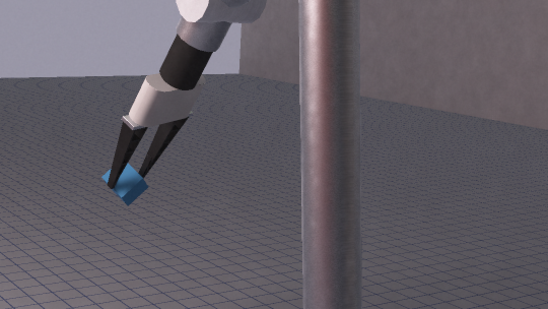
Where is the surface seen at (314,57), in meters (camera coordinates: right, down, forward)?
(0.038, -0.093, 0.876)

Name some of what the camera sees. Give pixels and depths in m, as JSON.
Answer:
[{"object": "block", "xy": [128, 184], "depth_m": 1.234}]

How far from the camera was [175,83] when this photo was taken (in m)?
1.142

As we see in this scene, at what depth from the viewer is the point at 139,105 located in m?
1.141

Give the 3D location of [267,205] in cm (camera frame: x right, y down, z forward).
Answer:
(-1.6, 12.7, 223.3)

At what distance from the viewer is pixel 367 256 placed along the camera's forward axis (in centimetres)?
185.0

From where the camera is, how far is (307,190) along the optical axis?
2.936ft

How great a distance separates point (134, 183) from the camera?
123.4 cm

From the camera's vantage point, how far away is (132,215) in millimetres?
2057

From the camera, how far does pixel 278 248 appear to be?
186.8 centimetres

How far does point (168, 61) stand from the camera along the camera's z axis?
1.137 meters
